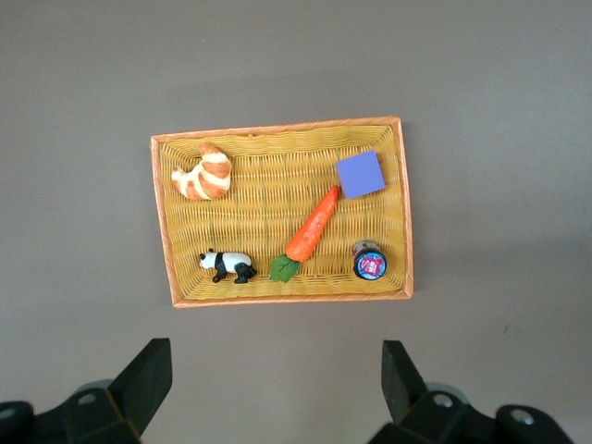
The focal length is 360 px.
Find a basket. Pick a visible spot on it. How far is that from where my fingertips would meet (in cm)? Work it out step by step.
Where the fingertips would meet: at (276, 361), depth ≈ 16.4 cm
Basket: at (282, 162), depth ≈ 61.9 cm
Forward = object depth - fingertip depth = 61.9 - 16.4 = 45.5 cm
Right of the fingertips ≈ -1.8 cm
Down from the fingertips ≈ -17.2 cm
Distance = √(forward² + right² + down²) = √(45.5² + (-1.8)² + (-17.2)²) = 48.7 cm
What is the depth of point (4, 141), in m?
0.655
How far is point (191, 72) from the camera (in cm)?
61.8
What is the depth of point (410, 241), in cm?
55.5
